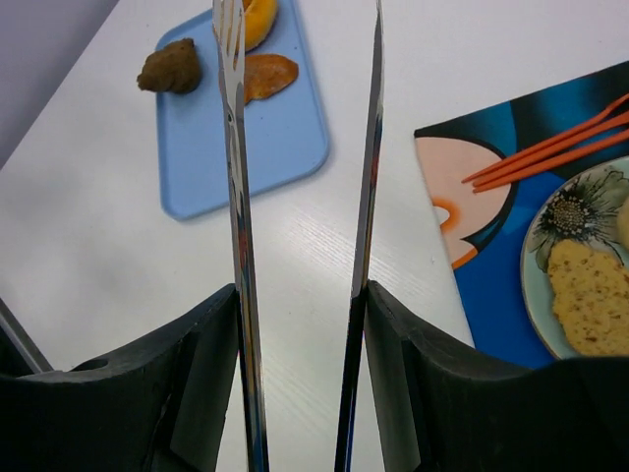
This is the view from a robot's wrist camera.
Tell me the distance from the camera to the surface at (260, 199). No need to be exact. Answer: It's roughly 44 cm from the lens.
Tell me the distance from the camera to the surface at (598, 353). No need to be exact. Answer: It's roughly 26 cm from the lens.
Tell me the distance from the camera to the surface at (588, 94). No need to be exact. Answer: It's roughly 34 cm from the lens.
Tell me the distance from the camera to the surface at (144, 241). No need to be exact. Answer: It's roughly 48 cm from the lens.
